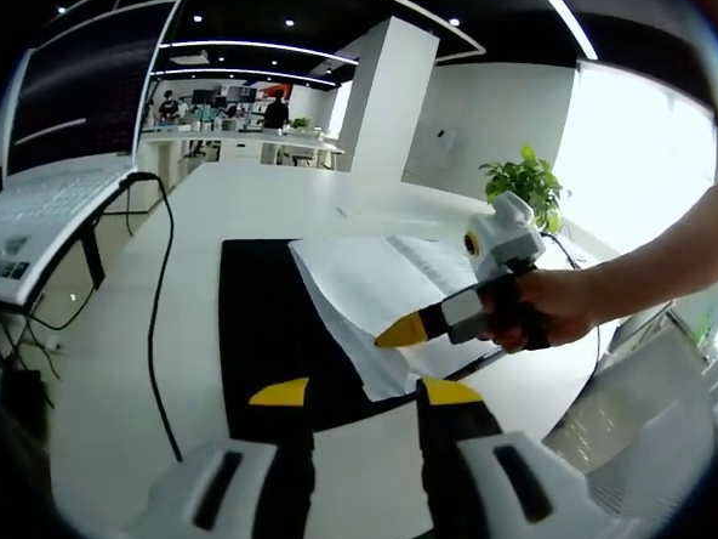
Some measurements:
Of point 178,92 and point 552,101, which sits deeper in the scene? Point 178,92.
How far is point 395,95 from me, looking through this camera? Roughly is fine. 2.5 m.
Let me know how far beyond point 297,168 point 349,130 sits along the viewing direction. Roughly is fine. 1.8 m.
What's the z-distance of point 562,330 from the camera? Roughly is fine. 0.2 m.
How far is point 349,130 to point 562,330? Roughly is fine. 3.2 m.
